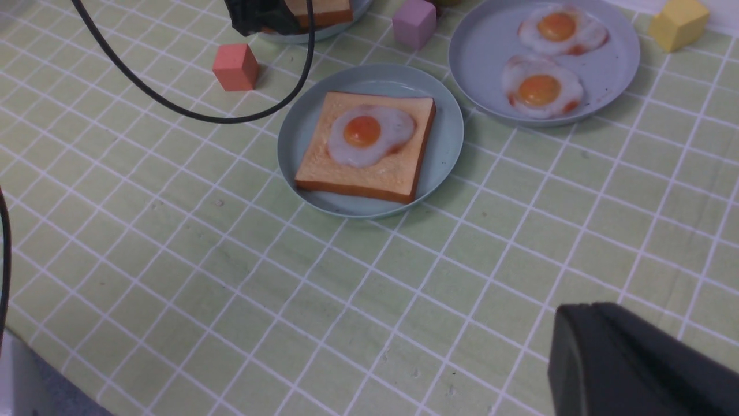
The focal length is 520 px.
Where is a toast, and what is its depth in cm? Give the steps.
Location: (383, 181)
Endpoints: (313, 136), (424, 151)
Size in pixels = √((424 - 313)² + (151 - 136)²) = 112 px
True size ≈ 11.4 cm
Depth = focal length × true size / size in pixels = 520 × 11.4 / 112 = 52.9 cm
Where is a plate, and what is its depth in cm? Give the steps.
Location: (391, 80)
Endpoints: (277, 141), (462, 141)
Size in pixels = 462 - 277 = 185 px
True size ≈ 18.4 cm
Depth = focal length × true size / size in pixels = 520 × 18.4 / 185 = 51.7 cm
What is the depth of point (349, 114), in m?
0.525
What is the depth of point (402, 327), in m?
0.433
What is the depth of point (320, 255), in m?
0.478
